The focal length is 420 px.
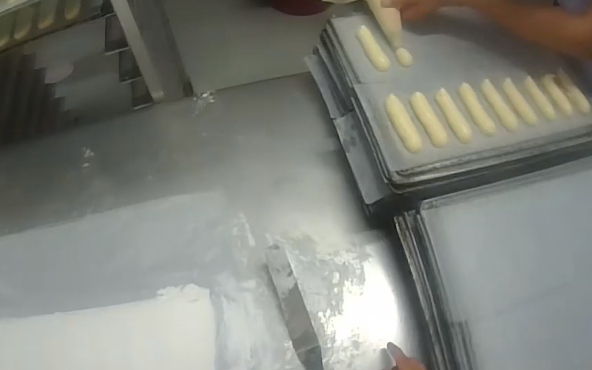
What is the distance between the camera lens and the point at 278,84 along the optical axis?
809 mm

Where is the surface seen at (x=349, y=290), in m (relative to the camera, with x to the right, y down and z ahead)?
(0.083, 0.158, 0.621)

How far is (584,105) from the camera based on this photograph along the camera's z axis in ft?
2.021

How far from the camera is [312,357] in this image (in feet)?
1.846

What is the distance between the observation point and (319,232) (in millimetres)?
663

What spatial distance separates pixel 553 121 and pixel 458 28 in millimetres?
222

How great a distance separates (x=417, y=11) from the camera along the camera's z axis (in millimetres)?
645

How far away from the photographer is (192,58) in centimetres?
227.6

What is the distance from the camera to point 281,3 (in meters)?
2.202

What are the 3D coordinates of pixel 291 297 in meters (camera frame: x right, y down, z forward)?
(-0.005, 0.159, 0.583)

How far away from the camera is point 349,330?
585 mm

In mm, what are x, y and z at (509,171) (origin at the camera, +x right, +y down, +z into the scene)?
(317, -21, 566)

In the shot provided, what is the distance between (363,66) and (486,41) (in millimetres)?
235

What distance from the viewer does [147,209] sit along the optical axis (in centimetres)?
66.0
